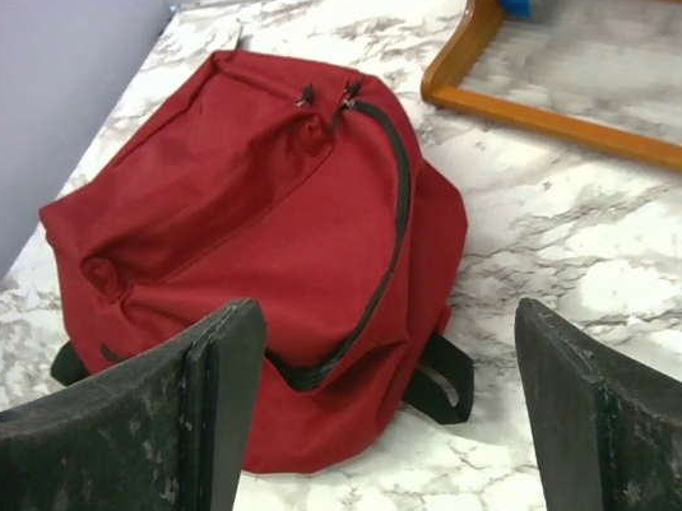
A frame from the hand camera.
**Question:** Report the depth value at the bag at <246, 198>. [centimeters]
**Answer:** It's about 46.0 cm away.

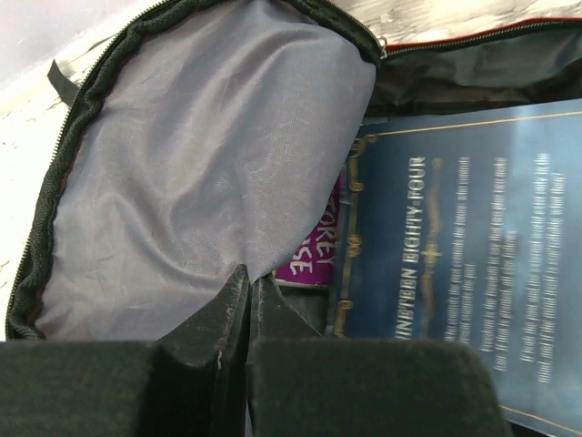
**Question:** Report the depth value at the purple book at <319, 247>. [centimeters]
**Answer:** It's about 26.4 cm away.

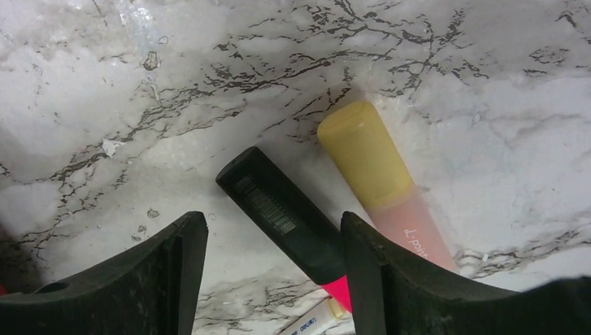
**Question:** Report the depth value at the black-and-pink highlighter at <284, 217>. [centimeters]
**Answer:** It's about 15.2 cm away.

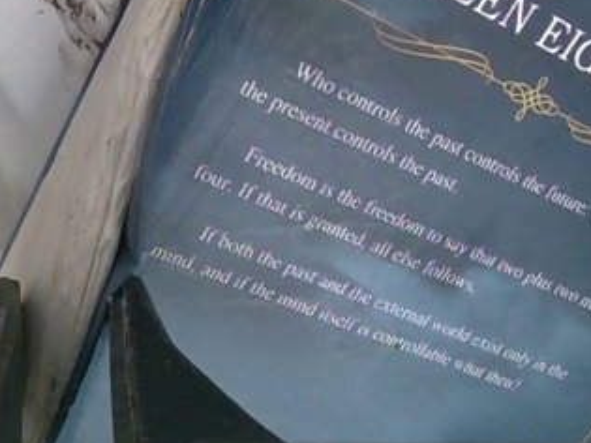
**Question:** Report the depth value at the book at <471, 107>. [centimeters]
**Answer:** It's about 15.4 cm away.

